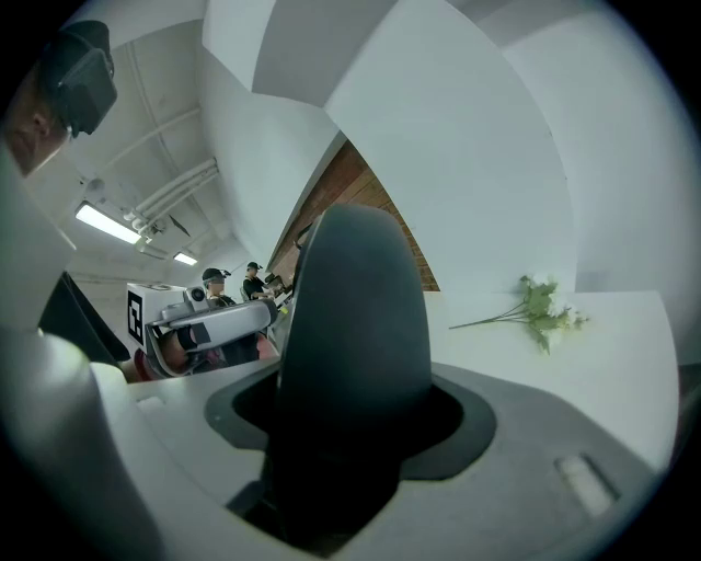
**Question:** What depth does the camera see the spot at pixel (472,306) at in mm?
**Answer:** 392

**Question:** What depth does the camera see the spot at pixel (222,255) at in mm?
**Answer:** 3647

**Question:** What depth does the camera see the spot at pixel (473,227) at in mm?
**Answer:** 310

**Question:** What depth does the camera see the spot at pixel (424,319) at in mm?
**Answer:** 81

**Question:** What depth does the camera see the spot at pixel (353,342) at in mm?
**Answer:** 73

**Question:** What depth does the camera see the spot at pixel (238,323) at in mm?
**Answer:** 127

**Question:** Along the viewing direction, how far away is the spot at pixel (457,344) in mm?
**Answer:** 350

